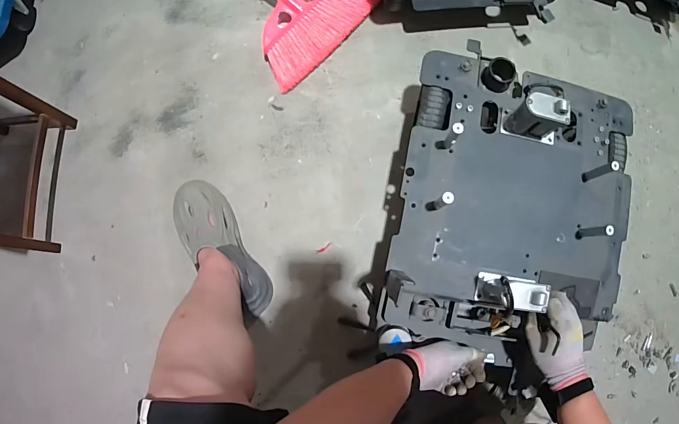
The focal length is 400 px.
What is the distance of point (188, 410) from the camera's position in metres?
0.312

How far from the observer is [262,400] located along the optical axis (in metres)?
0.774

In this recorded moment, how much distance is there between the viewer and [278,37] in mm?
802

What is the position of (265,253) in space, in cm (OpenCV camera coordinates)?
(-15.0, 8.5, 81.2)

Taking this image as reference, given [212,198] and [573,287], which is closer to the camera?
[573,287]

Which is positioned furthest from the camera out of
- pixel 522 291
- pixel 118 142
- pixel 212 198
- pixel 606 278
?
pixel 118 142

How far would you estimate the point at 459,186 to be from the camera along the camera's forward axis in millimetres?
624

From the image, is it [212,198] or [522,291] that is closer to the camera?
[522,291]

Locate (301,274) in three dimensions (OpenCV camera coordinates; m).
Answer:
(-0.076, 0.125, 0.802)

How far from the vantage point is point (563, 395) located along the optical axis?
1.506ft

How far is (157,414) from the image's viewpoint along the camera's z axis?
11.92 inches

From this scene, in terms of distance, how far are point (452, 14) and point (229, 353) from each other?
0.813m

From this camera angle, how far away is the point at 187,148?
842mm

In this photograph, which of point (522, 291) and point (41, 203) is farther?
point (41, 203)

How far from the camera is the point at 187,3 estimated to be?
2.890 ft

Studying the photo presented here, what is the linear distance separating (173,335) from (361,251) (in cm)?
43.4

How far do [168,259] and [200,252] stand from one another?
0.522ft

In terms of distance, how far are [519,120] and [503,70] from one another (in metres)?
0.098

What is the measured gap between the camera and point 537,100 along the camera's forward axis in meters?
0.517

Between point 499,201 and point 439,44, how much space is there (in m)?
0.412

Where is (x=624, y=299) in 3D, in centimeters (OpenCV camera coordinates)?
(63.9, 20.3, 72.4)

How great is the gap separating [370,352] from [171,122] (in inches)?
26.32

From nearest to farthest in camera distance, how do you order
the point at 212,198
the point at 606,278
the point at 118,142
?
the point at 606,278 < the point at 212,198 < the point at 118,142
